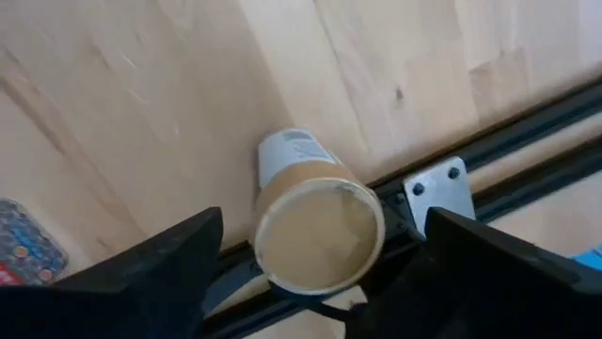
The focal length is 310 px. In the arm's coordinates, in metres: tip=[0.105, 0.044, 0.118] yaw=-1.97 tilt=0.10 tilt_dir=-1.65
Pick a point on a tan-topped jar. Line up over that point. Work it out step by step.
Tan-topped jar: at (318, 231)
Going straight down, the gripper lands at: (322, 199)
Offset right in the picture ~ -0.001 m
Offset up in the picture ~ -0.016 m
Picture right, in the arm's axes = (cos(yaw), sin(yaw)) = (cos(-1.97), sin(-1.97)) = (-0.389, -0.921)
Picture up, in the arm's axes = (-sin(yaw), cos(yaw)) = (0.921, -0.389)
Move = offset right * picture right + offset up * picture up = -0.001 * (-0.389, -0.921) + (-0.016) * (0.921, -0.389) = (-0.014, 0.007) m
Goal = tip + move = (0.105, 0.044) + (-0.014, 0.007) = (0.091, 0.051) m
Distance to move = sqrt((-0.014)**2 + 0.007**2) = 0.016 m
Lined up already (within 0.02 m)? 0.016 < 0.02, so yes
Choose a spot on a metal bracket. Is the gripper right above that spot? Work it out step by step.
Metal bracket: at (437, 188)
Going straight down, the gripper lands at: (322, 199)
Offset right in the picture ~ 0.105 m
Offset up in the picture ~ -0.036 m, after correcting for the viewing angle (in raw pixels, the point is above the landing spot)
Picture right, in the arm's axes = (cos(yaw), sin(yaw)) = (cos(-1.97), sin(-1.97)) = (-0.389, -0.921)
Picture up, in the arm's axes = (-sin(yaw), cos(yaw)) = (0.921, -0.389)
Move = offset right * picture right + offset up * picture up = 0.105 * (-0.389, -0.921) + (-0.036) * (0.921, -0.389) = (-0.074, -0.083) m
Goal = tip + move = (0.105, 0.044) + (-0.074, -0.083) = (0.031, -0.039) m
Distance to move = sqrt((-0.074)**2 + (-0.083)**2) = 0.111 m
Lined up (within 0.02 m)? 0.111 >= 0.02, so no
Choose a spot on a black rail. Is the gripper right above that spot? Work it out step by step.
Black rail: at (504, 141)
Going straight down, the gripper lands at: (322, 199)
Offset right in the picture ~ 0.162 m
Offset up in the picture ~ -0.002 m
Picture right, in the arm's axes = (cos(yaw), sin(yaw)) = (cos(-1.97), sin(-1.97)) = (-0.389, -0.921)
Picture up, in the arm's axes = (-sin(yaw), cos(yaw)) = (0.921, -0.389)
Move = offset right * picture right + offset up * picture up = 0.162 * (-0.389, -0.921) + (-0.002) * (0.921, -0.389) = (-0.065, -0.148) m
Goal = tip + move = (0.105, 0.044) + (-0.065, -0.148) = (0.040, -0.104) m
Distance to move = sqrt((-0.065)**2 + (-0.148)**2) = 0.162 m
Lined up (within 0.02 m)? 0.162 >= 0.02, so no
